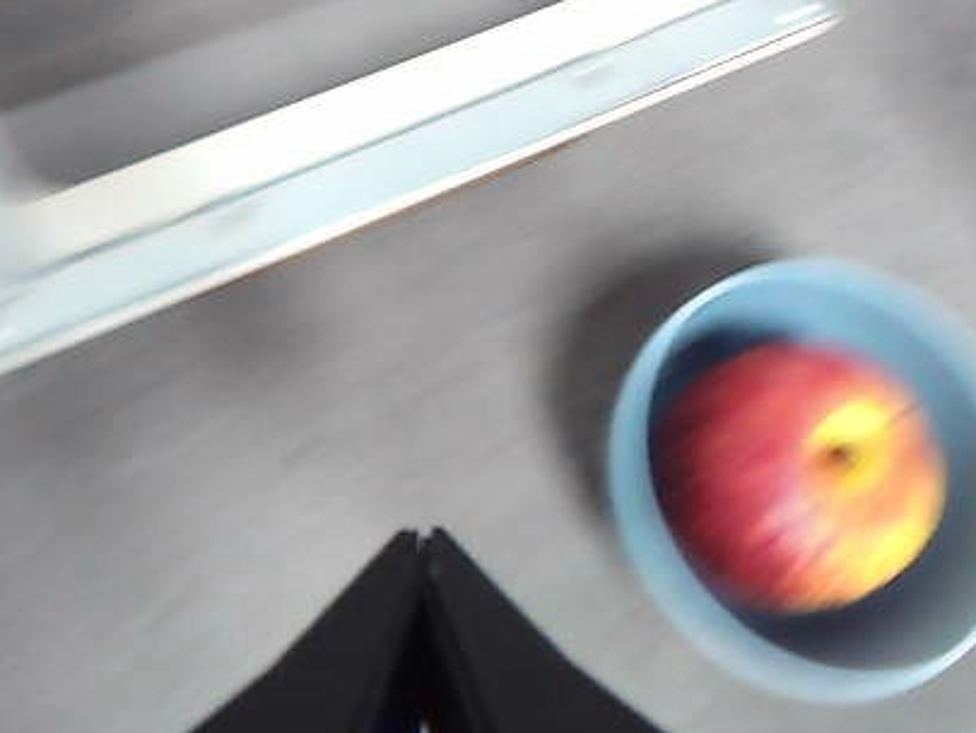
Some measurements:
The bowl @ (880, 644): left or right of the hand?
right
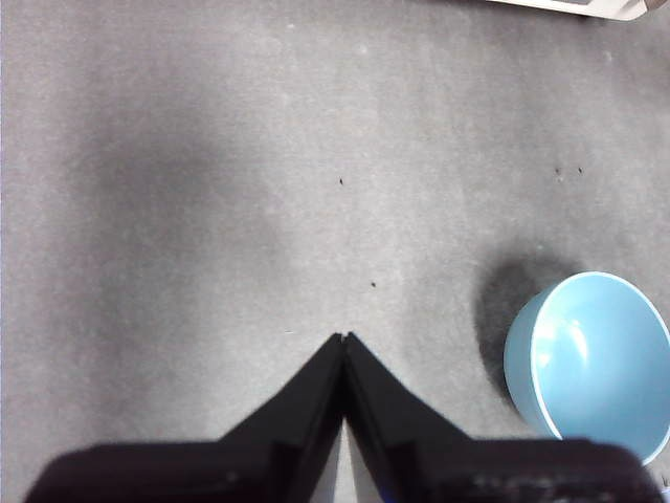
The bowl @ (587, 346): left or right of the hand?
right
